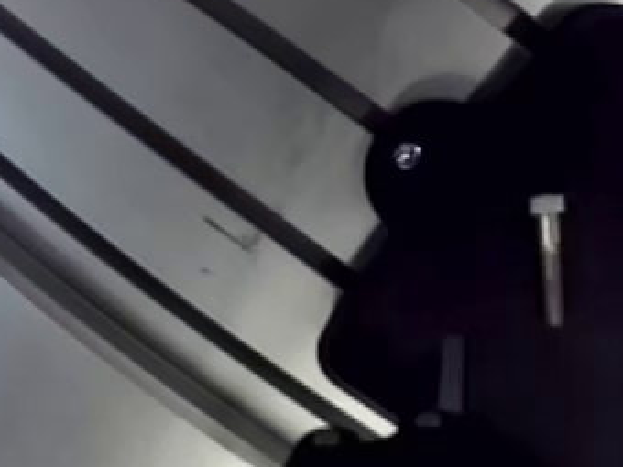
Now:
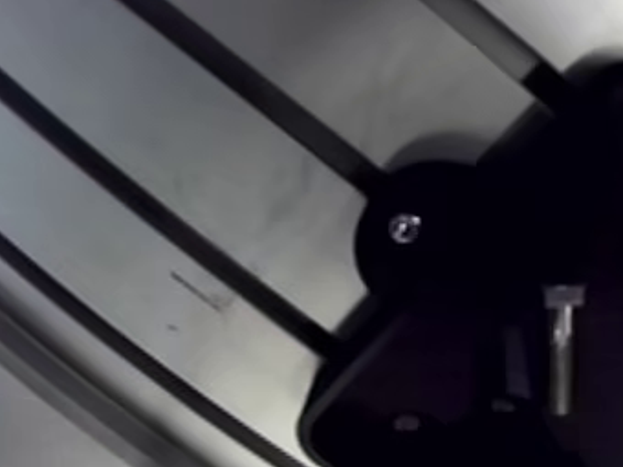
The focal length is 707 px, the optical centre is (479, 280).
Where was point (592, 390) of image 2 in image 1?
[586, 307]
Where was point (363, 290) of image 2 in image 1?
[375, 220]
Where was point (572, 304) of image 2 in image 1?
[556, 211]
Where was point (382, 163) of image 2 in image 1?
[386, 105]
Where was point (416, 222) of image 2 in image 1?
[418, 151]
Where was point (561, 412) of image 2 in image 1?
[555, 323]
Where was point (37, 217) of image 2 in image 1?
[84, 176]
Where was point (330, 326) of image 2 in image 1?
[347, 258]
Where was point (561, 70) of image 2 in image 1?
[535, 16]
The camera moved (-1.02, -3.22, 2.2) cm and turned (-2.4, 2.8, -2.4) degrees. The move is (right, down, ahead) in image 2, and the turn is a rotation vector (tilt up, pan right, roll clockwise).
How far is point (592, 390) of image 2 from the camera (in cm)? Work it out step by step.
Match in image 1: (586, 307)
Lens distortion: small
Corrected for the turn = (586, 307) rotated by (2.4, -2.8, 2.4) degrees = (550, 281)
Parallax in y = 281 − 390 = -109 px
Pixels from centre = 281 − 280 = 1 px
Depth = (focal length × move down − pixels from centre × move ahead) ÷ parallax = (707 × (-3.22) − 1 × 2.2) ÷ (-109) = (-2276.54 − 2.2) ÷ (-109) = -2278.74 ÷ (-109) = 20.9 cm
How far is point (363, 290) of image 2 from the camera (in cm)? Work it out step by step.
Match in image 1: (375, 220)
Lens distortion: small
Corrected for the turn = (375, 220) rotated by (2.4, -2.8, 2.4) degrees = (342, 184)
Parallax in y = 184 − 290 = -106 px
Pixels from centre = 184 − 280 = -96 px
Depth = (focal length × move down − pixels from centre × move ahead) ÷ parallax = (707 × (-3.22) − (-96) × 2.2) ÷ (-106) = (-2276.54 − (-211.2)) ÷ (-106) = -2065.34 ÷ (-106) = 19.5 cm
